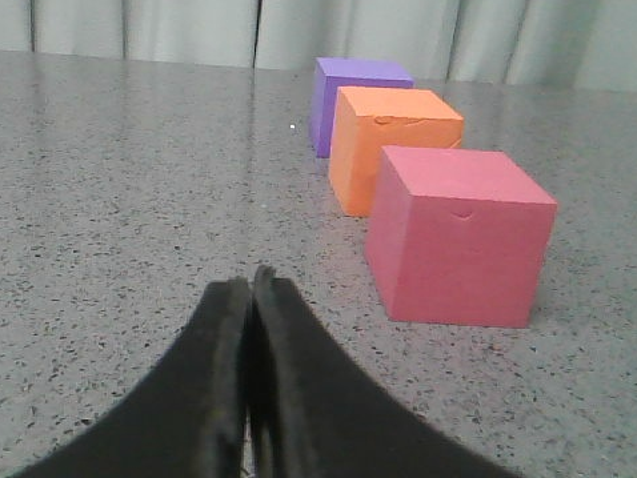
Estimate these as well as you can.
Q: Suppose one were moved onto the camera's line of sight to the other, both keeping their distances. Which of the purple cube seen at (335, 71) or the pink-red cube seen at (463, 220) would do the blocking?
A: the pink-red cube
Q: If this photo were rotated 180 degrees, which side of the purple cube seen at (335, 71) would the pink-red cube seen at (463, 220) be on: right or left?
A: left
Q: From this camera angle, which side of the purple cube seen at (335, 71) should you search to find the pink-red cube seen at (463, 220): right or left?
A: right
